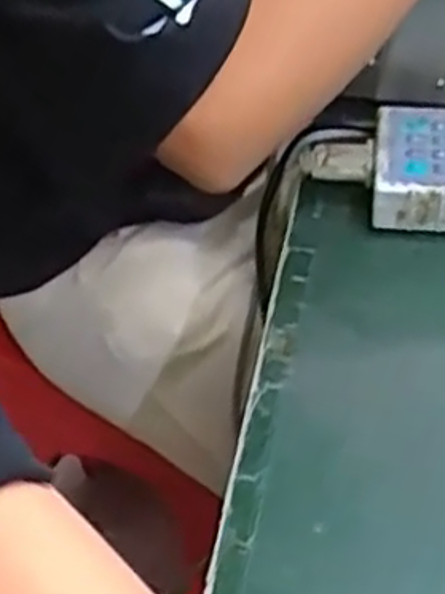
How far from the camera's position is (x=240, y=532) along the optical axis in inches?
15.13

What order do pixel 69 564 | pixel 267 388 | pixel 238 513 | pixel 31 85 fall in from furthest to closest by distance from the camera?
pixel 31 85
pixel 267 388
pixel 238 513
pixel 69 564

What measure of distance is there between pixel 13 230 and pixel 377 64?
0.29m

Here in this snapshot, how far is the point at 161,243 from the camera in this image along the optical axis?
770 millimetres

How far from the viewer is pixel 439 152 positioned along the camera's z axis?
1.815ft

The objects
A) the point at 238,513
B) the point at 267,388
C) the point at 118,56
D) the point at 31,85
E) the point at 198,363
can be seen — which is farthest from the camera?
the point at 198,363

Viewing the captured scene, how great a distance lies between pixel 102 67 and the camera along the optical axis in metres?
0.51

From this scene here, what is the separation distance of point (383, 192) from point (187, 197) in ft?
0.78

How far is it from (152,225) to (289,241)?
10.08 inches

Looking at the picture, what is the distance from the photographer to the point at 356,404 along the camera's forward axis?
17.65 inches

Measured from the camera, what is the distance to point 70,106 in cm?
54.4

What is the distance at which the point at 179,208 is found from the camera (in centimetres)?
75.6

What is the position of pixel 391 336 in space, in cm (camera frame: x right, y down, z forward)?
(8.6, 2.0, 48.6)

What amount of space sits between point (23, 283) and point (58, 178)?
0.18 metres

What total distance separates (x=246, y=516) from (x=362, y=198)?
9.16 inches

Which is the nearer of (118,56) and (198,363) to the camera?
(118,56)

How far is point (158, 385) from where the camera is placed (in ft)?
2.54

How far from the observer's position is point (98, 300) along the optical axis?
0.79 meters

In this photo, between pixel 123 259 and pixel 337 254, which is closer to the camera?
pixel 337 254

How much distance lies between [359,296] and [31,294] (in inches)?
14.75

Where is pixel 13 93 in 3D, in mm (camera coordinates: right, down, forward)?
(-117, -113, 579)

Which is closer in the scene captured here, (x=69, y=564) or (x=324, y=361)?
(x=69, y=564)

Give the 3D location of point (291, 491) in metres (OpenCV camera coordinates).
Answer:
(0.029, 0.083, 0.408)
